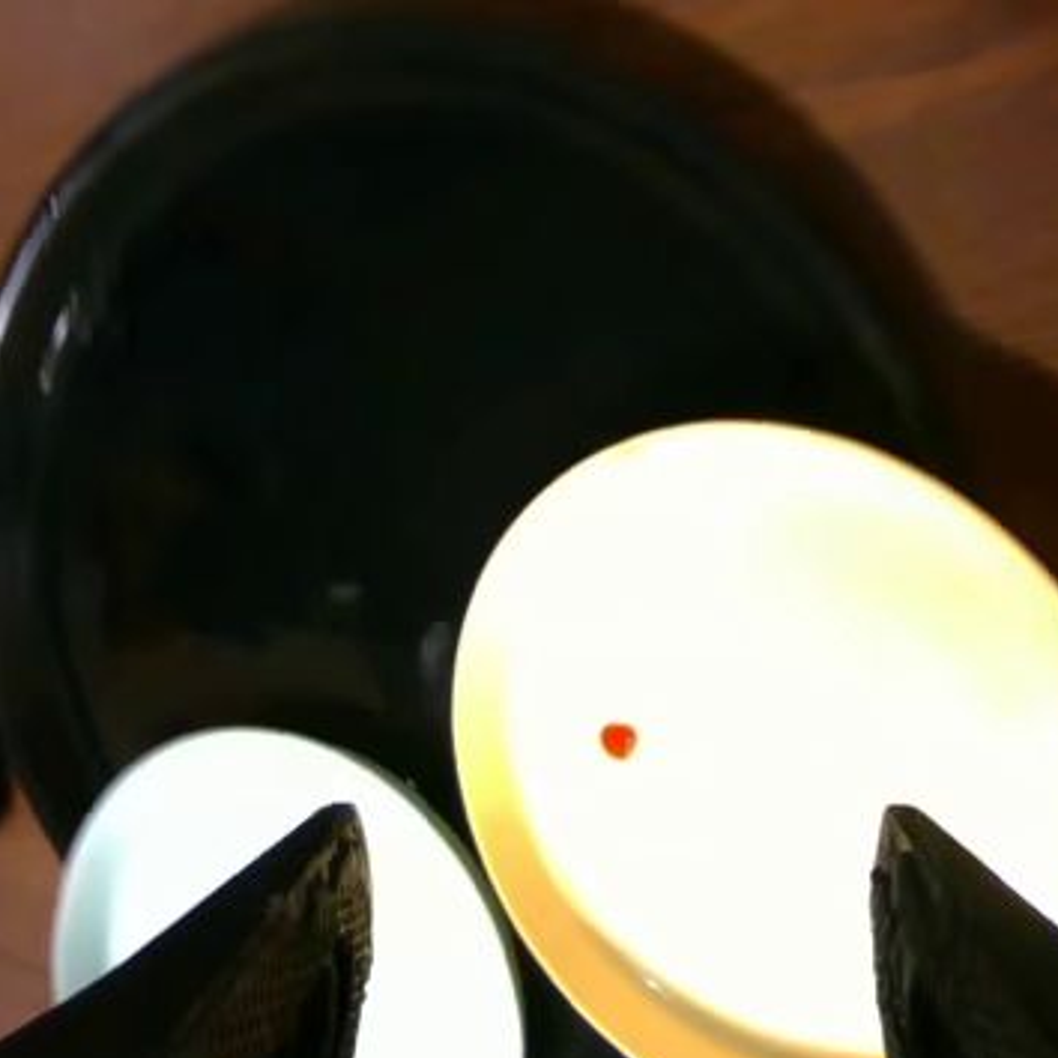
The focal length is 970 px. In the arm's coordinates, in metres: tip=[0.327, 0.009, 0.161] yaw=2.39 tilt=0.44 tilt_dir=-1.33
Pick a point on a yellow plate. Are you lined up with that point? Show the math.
Yellow plate: at (814, 730)
Where the gripper would land: (849, 559)
Offset right in the image ≈ -0.007 m
Offset up in the image ≈ -0.047 m
Image right, in the arm's axes = (cos(yaw), sin(yaw)) = (cos(2.39), sin(2.39)) = (-0.731, 0.683)
Image up, in the arm's axes = (-sin(yaw), cos(yaw)) = (-0.683, -0.731)
Move = offset right × image right + offset up × image up = -0.007 × (-0.731, 0.683) + (-0.047) × (-0.683, -0.731) = (0.037, 0.030) m
Target = tip + move = (0.327, 0.009) + (0.037, 0.030) = (0.364, 0.039) m
Length of the move = √(0.037² + 0.030²) = 0.048 m
Lined up (within 0.02 m)? 0.048 ≥ 0.02, so no
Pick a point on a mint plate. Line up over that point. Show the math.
Mint plate: at (201, 844)
Where the gripper would land: (849, 559)
Offset right in the image ≈ -0.224 m
Offset up in the image ≈ -0.127 m
Image right, in the arm's axes = (cos(yaw), sin(yaw)) = (cos(2.39), sin(2.39)) = (-0.731, 0.683)
Image up, in the arm's axes = (-sin(yaw), cos(yaw)) = (-0.683, -0.731)
Move = offset right × image right + offset up × image up = -0.224 × (-0.731, 0.683) + (-0.127) × (-0.683, -0.731) = (0.250, -0.060) m
Target = tip + move = (0.327, 0.009) + (0.250, -0.060) = (0.577, -0.051) m
Length of the move = √(0.250² + (-0.060)²) = 0.257 m
Lined up before moving (within 0.02 m)? 0.257 ≥ 0.02, so no
